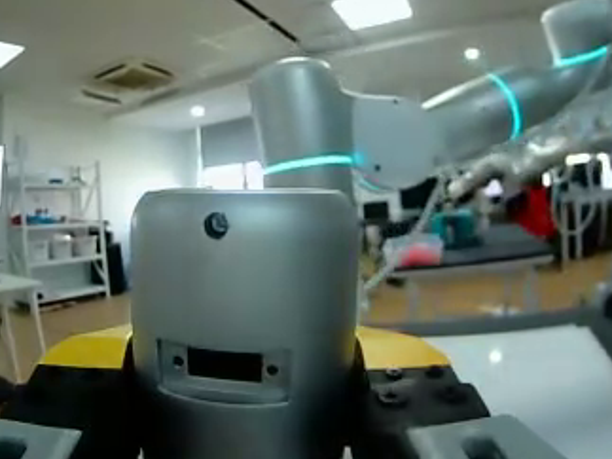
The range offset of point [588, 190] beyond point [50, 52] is 1.16 m.
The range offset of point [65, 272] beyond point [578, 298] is 1.67 m.
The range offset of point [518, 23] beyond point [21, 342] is 0.59 m.
